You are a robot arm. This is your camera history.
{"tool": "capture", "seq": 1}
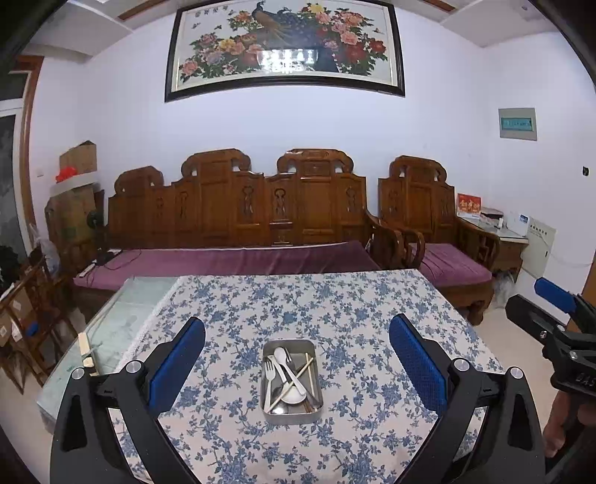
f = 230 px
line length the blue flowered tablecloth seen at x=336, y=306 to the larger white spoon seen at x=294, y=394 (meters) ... 0.38
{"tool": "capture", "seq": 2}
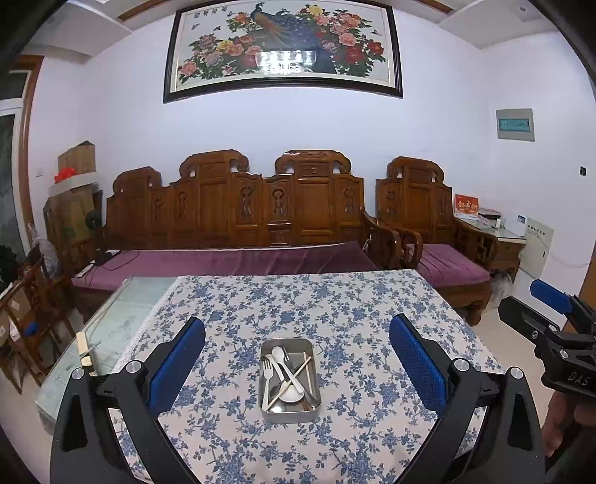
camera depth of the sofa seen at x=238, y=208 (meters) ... 1.51
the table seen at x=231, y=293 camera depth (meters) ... 0.81
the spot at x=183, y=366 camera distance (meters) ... 0.09
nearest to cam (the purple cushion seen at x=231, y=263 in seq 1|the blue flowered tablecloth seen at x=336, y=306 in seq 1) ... blue flowered tablecloth
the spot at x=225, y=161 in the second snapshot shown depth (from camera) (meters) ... 1.44
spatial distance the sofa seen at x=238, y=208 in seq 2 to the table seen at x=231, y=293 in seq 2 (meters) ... 0.85
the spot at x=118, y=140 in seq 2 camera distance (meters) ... 1.31
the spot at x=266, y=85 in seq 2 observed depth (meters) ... 1.27
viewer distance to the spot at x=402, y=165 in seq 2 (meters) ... 1.48
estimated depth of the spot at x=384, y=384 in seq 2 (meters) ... 0.45
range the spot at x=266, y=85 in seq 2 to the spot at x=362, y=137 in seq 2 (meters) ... 0.78
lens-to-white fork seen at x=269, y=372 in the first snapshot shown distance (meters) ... 0.49
